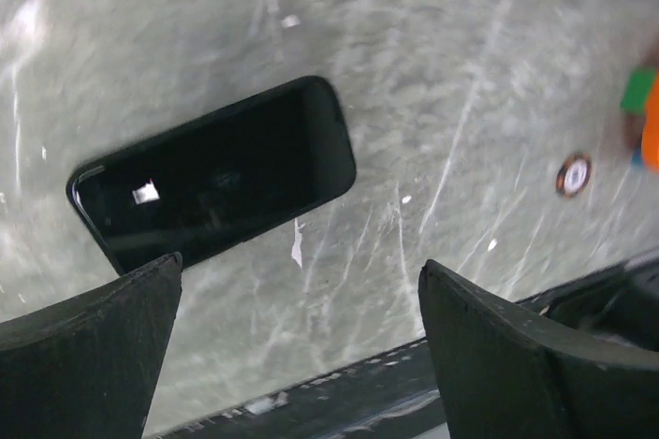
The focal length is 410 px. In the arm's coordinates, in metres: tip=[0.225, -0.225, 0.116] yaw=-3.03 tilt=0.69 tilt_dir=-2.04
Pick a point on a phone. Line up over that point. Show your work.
Phone: pixel (194, 190)
Spot straight below the gripper: (234, 195)
Gap right in the image: about -0.023 m
Gap up in the image: about 0.006 m
Image right, in the arm's axes = (cos(yaw), sin(yaw)) = (cos(-3.03), sin(-3.03)) = (-0.994, -0.111)
Image up, in the arm's axes = (-sin(yaw), cos(yaw)) = (0.111, -0.994)
Move = gap right * image right + gap up * image up = -0.023 * (-0.994, -0.111) + 0.006 * (0.111, -0.994) = (0.024, -0.003) m
New position = tip + move = (0.225, -0.225) + (0.024, -0.003) = (0.249, -0.228) m
Length of the move = sqrt(0.024^2 + (-0.003)^2) = 0.024 m
Lined up before the move (within 0.02 m)? 0.024 >= 0.02, so no
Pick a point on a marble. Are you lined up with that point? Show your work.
Marble: pixel (478, 74)
Spot straight below the gripper: (234, 195)
Gap right in the image: about 0.172 m
Gap up in the image: about 0.070 m
Image right, in the arm's axes = (cos(yaw), sin(yaw)) = (cos(-3.03), sin(-3.03)) = (-0.994, -0.111)
Image up, in the arm's axes = (-sin(yaw), cos(yaw)) = (0.111, -0.994)
Move = gap right * image right + gap up * image up = 0.172 * (-0.994, -0.111) + 0.070 * (0.111, -0.994) = (-0.163, -0.089) m
New position = tip + move = (0.225, -0.225) + (-0.163, -0.089) = (0.062, -0.314) m
Length of the move = sqrt((-0.163)^2 + (-0.089)^2) = 0.186 m
Lined up (within 0.02 m)? 0.186 >= 0.02, so no
